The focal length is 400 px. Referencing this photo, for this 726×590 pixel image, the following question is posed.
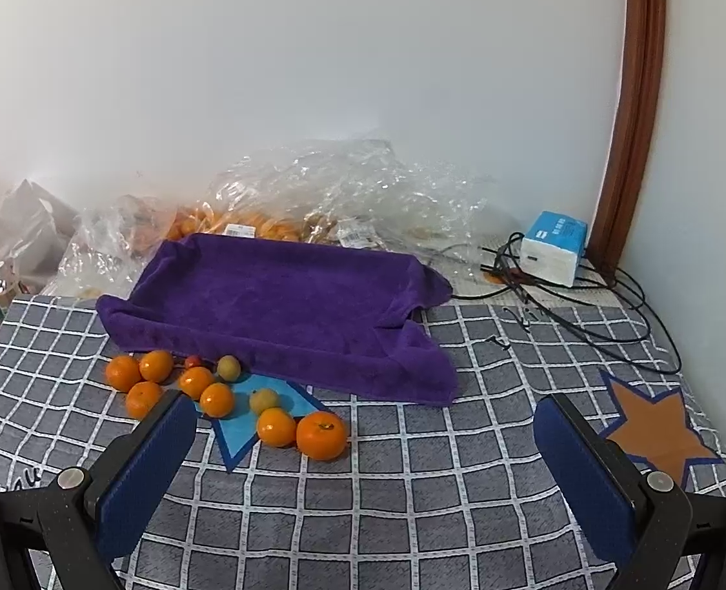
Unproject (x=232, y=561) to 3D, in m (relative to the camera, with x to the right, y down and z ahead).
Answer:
(-0.094, 0.194, 0.230)

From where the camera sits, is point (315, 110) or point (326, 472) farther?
point (315, 110)

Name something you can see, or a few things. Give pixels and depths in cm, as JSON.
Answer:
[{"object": "blue-white box", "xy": [550, 247], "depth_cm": 52.1}, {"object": "purple towel", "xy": [280, 305], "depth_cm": 47.6}]

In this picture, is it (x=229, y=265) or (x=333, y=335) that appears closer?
(x=333, y=335)

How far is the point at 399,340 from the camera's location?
0.402 meters

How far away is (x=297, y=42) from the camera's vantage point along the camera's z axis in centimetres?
51.7

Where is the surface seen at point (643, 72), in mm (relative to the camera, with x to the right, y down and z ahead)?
(465, -363, 459)

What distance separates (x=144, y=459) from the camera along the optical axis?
0.078 metres

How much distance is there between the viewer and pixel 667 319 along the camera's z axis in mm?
490

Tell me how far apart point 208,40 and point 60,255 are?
499mm

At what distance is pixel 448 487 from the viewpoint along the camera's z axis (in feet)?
0.954

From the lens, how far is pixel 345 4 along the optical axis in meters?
0.482

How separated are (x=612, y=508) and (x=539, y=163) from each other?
0.661 metres

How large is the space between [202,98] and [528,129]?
545 millimetres

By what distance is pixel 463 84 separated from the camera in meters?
0.548

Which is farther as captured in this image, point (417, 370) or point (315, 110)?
point (315, 110)

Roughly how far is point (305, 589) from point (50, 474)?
0.810ft

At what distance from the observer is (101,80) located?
528 millimetres
